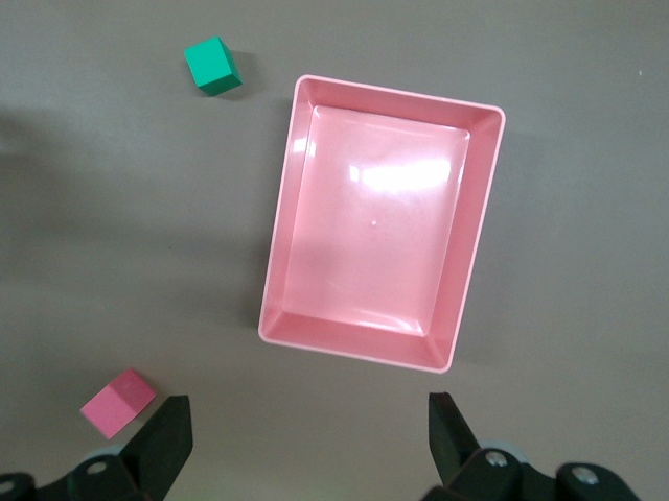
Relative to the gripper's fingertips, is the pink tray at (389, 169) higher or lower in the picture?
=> higher
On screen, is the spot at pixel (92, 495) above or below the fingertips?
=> below
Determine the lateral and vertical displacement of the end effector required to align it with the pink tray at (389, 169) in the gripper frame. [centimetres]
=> right: 8.8 cm / up: 12.7 cm
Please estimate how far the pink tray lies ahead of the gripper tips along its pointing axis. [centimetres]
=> around 41.4 cm
